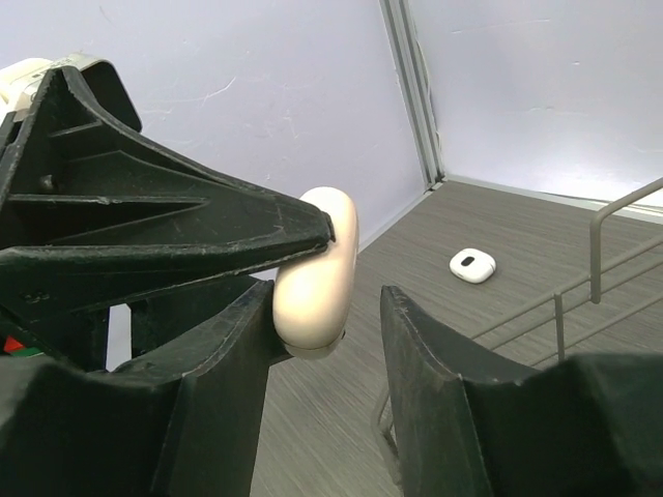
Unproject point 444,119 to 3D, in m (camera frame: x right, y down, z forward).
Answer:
(0.196, -0.226, 0.710)

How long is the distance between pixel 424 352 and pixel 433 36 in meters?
0.657

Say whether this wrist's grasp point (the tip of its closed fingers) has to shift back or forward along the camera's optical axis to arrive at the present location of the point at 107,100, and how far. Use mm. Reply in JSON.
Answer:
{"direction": "forward", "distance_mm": 46}

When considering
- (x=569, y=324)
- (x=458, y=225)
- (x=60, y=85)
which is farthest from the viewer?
(x=458, y=225)

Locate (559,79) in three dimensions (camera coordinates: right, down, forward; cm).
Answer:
(29.4, -21.9, 51.9)

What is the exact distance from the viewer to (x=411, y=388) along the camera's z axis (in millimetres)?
91

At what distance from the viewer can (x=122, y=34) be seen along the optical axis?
430 mm

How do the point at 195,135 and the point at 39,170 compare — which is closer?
the point at 39,170

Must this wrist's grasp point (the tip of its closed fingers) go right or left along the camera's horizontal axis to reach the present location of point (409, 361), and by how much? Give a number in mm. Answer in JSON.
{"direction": "right", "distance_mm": 21}

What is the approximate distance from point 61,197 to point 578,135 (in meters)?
0.612

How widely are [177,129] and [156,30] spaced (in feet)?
0.356

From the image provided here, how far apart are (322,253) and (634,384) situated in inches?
3.34

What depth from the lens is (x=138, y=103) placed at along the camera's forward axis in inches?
18.13

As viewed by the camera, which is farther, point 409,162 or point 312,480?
point 409,162

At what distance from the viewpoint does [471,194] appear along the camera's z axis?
663 millimetres

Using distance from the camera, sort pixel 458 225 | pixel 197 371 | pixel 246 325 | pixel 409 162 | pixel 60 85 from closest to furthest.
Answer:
pixel 197 371 → pixel 246 325 → pixel 60 85 → pixel 458 225 → pixel 409 162

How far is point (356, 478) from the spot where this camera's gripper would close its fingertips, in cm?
30.0

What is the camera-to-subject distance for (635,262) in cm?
45.1

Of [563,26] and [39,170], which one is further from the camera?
[563,26]

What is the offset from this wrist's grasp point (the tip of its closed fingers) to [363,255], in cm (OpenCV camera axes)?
(5.0, -0.7, 48.8)

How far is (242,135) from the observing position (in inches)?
21.47

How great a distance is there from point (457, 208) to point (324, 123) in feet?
0.810

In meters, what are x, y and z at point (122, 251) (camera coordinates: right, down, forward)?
(-0.049, 0.001, 0.095)

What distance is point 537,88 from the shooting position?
54.9 centimetres

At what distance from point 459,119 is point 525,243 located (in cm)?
26.5

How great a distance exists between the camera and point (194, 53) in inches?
18.85

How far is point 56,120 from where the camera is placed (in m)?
0.131
